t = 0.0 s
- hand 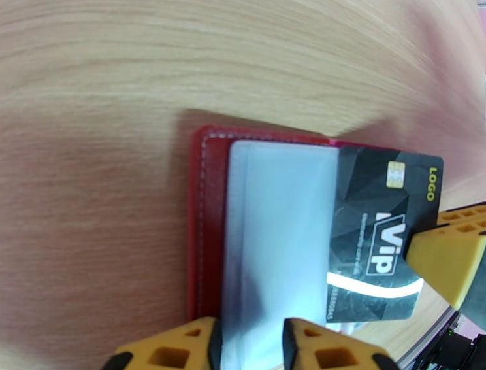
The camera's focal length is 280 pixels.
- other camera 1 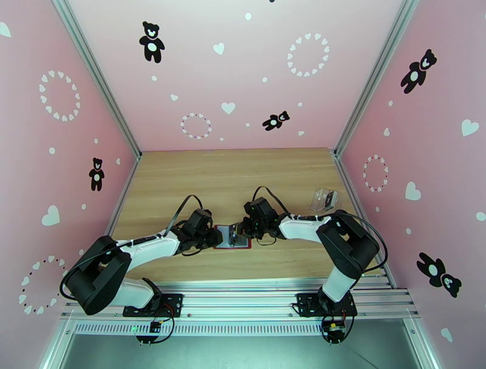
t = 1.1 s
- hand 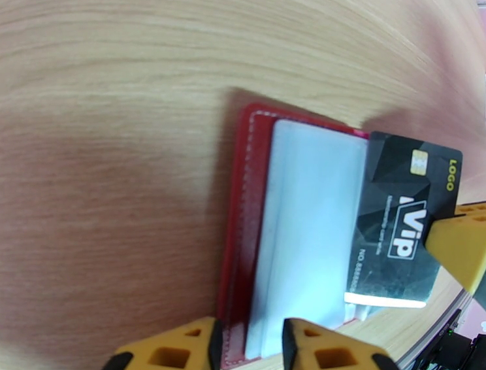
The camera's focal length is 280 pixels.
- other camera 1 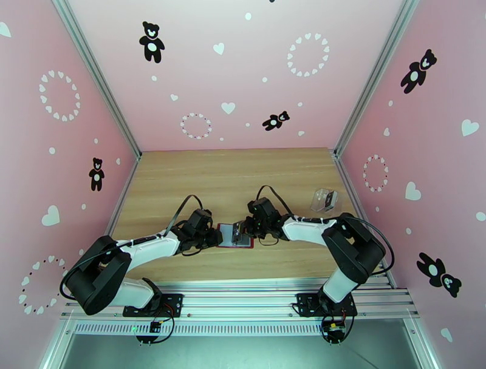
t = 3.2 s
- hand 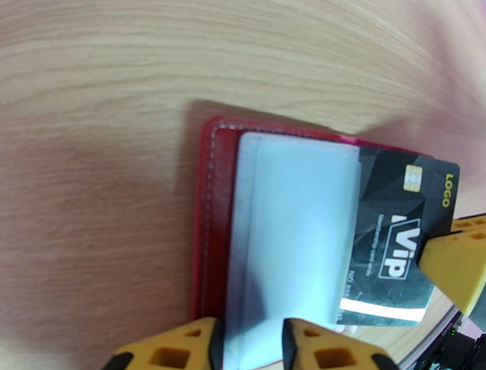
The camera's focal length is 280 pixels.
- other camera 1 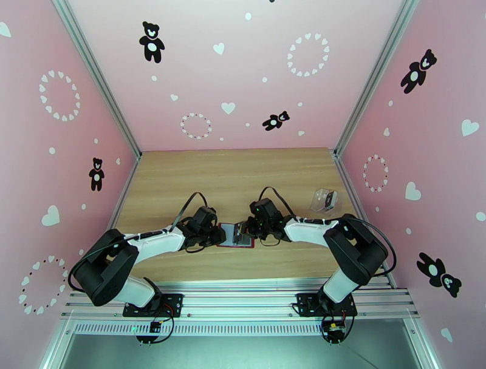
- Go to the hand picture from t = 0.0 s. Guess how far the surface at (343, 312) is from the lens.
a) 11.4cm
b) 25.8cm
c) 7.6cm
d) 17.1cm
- a
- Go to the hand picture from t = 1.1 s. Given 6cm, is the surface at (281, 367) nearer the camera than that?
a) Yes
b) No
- b
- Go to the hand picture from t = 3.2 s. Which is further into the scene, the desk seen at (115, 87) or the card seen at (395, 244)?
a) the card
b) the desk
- a
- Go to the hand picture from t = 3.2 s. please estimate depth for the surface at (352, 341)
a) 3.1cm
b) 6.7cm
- b
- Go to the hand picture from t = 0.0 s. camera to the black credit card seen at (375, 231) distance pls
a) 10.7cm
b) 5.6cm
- a
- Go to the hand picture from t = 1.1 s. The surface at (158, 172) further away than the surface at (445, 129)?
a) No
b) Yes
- a
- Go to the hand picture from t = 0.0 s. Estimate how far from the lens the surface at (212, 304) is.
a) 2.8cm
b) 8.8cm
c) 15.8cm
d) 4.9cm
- b
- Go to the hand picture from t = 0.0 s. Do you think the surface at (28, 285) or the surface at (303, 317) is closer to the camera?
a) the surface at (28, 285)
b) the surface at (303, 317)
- a
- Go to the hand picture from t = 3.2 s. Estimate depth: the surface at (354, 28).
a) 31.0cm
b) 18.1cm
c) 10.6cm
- c
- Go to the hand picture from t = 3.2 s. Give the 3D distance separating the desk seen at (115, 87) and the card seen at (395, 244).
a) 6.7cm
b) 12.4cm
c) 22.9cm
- b
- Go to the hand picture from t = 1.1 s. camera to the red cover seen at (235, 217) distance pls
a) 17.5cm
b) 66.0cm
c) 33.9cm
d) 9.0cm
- d
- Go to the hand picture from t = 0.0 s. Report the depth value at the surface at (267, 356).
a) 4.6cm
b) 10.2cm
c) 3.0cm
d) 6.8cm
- b
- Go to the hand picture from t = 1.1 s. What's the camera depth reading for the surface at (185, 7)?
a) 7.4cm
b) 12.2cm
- a
